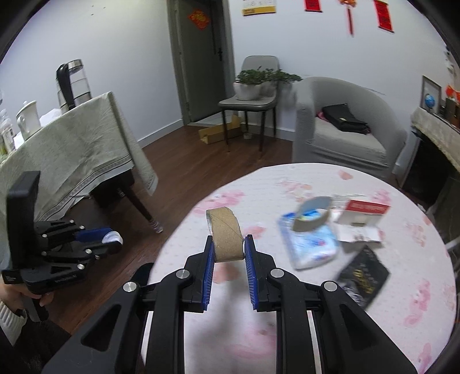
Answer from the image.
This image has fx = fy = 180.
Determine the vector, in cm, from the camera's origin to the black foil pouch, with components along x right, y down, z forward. [13.7, 8.3, 12.6]
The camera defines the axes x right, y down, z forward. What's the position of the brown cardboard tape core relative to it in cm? [-0.3, 2.7, 11.5]
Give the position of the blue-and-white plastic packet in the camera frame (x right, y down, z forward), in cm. [9.0, 5.5, 17.1]
